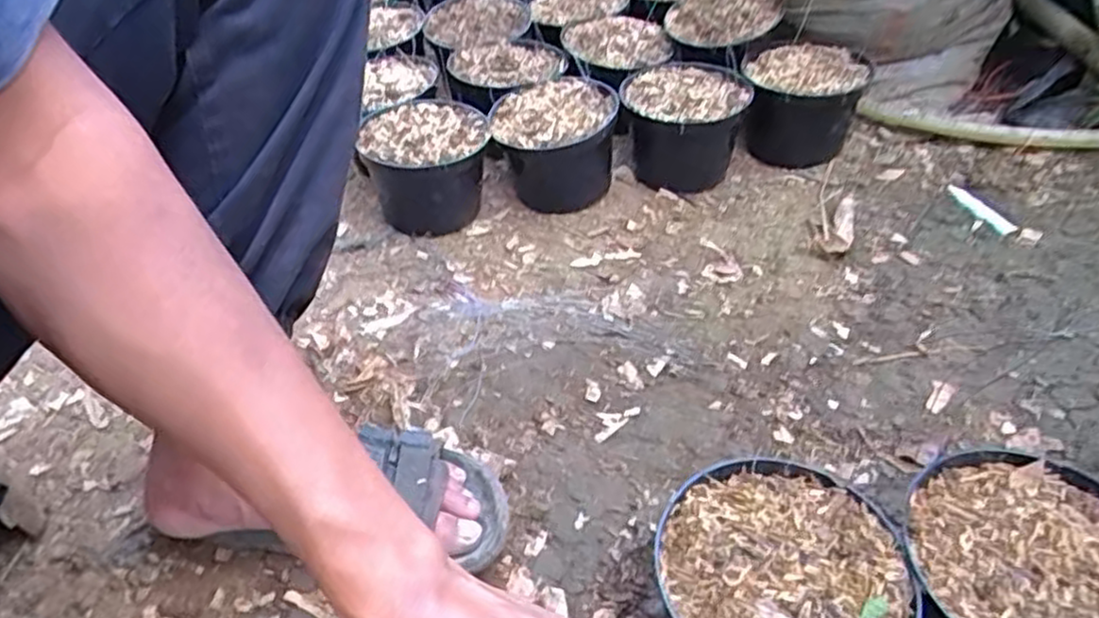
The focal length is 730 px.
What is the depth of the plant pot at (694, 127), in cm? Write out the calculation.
Endpoints: (619, 95), (753, 95)
Real size: about 15.8 cm
Size in pixels = 753 - 619 = 134 px
Distance from the camera = focal length * real size / size in pixels = 730 * 15.8 / 134 = 86.1 cm
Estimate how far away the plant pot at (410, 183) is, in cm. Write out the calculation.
Endpoints: (421, 99), (421, 236)
Real size: about 15.6 cm
Size in pixels = 236 - 99 = 137 px
Distance from the camera = focal length * real size / size in pixels = 730 * 15.6 / 137 = 83.1 cm
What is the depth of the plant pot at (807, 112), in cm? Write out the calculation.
Endpoints: (743, 71), (873, 71)
Real size: about 15.5 cm
Size in pixels = 873 - 743 = 130 px
Distance from the camera = focal length * real size / size in pixels = 730 * 15.5 / 130 = 87.0 cm
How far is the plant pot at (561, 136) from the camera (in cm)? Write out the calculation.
Endpoints: (553, 78), (552, 214)
Real size: about 15.8 cm
Size in pixels = sqrt((553 - 552)^2 + (214 - 78)^2) = 136 px
Distance from the camera = focal length * real size / size in pixels = 730 * 15.8 / 136 = 84.8 cm
